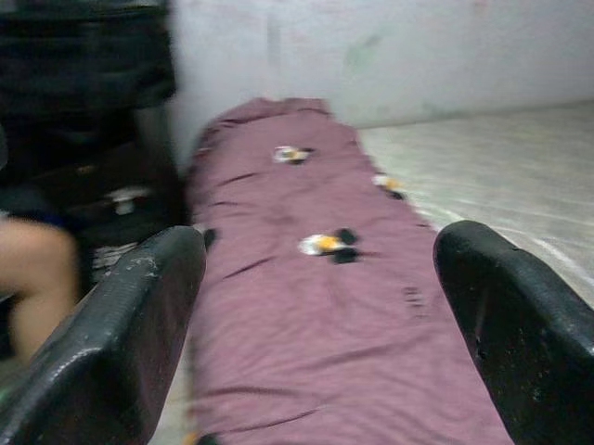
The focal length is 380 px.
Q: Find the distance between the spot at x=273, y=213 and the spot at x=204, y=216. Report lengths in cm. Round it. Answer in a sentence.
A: Measured point to point, the spot at x=273, y=213 and the spot at x=204, y=216 are 17 centimeters apart.
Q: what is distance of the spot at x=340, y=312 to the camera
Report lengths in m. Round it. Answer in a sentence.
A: In camera coordinates, the spot at x=340, y=312 has a depth of 0.60 meters.
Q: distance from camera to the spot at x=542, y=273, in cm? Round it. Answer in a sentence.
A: The camera is separated from the spot at x=542, y=273 by 7 centimeters.
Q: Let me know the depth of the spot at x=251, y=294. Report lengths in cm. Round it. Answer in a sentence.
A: The spot at x=251, y=294 appears at a camera distance of 65 centimeters.
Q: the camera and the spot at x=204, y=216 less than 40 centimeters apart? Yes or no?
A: No
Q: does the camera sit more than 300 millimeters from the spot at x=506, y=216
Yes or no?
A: Yes
